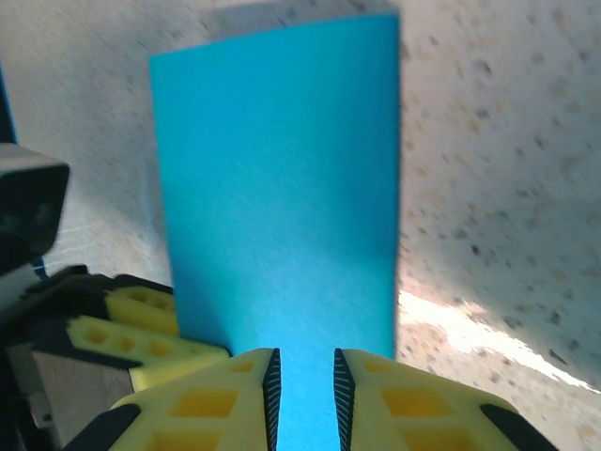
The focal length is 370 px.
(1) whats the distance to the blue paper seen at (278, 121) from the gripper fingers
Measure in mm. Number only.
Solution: 77
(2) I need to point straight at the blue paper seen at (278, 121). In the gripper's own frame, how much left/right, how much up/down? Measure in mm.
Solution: left: 9 / up: 50
